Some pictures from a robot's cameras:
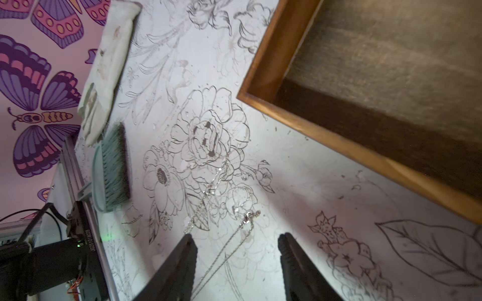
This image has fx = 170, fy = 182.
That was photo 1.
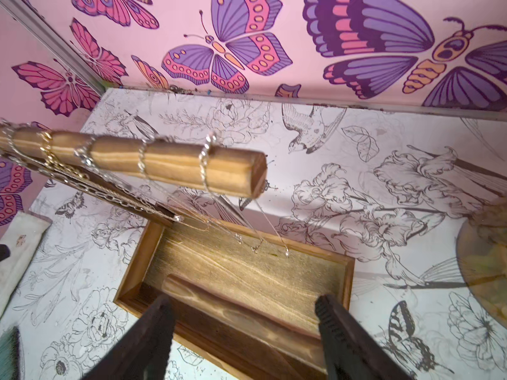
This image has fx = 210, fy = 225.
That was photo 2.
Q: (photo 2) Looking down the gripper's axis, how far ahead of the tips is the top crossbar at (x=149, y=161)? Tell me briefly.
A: Close to 0.022 metres.
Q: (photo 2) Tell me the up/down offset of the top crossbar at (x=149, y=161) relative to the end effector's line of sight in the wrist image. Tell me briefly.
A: Go 0.056 metres up.
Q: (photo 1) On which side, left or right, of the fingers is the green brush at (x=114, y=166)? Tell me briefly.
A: From what I can see, left.
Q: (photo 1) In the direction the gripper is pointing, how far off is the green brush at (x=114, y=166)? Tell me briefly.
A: 0.163 metres forward.
